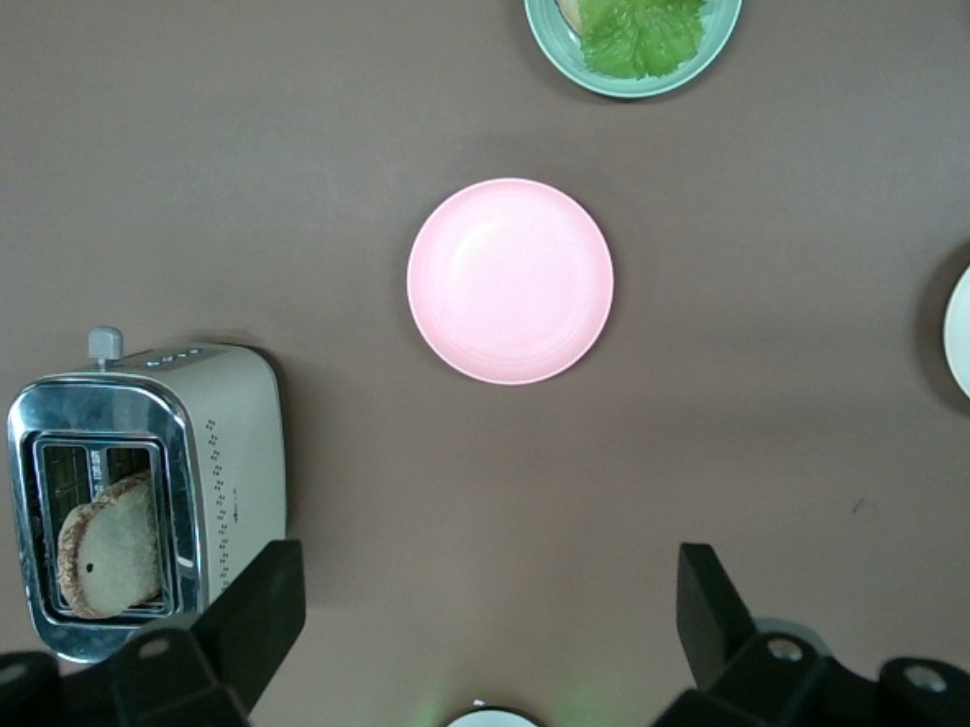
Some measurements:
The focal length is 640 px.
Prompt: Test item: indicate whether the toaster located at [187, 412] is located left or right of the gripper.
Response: Left.

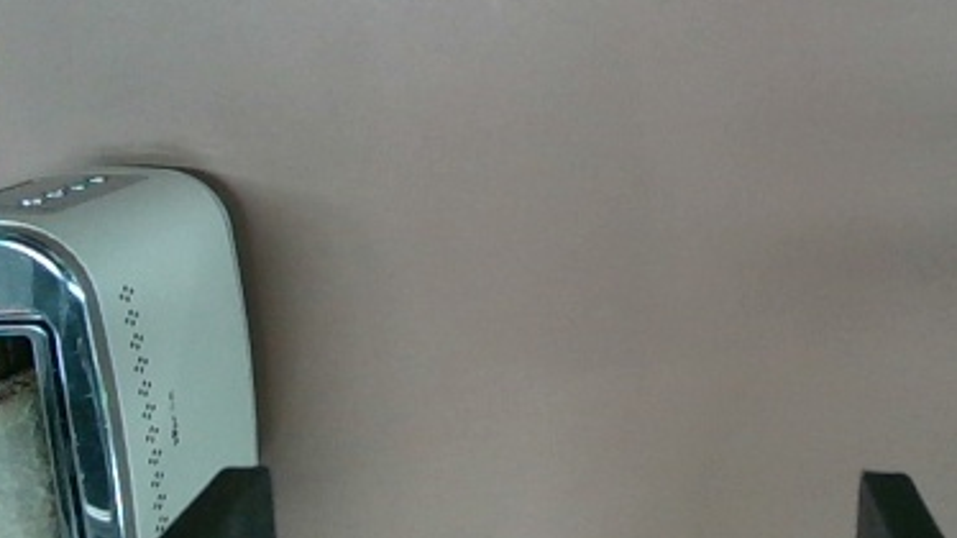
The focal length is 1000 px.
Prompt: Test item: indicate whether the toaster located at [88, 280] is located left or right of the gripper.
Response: Left.

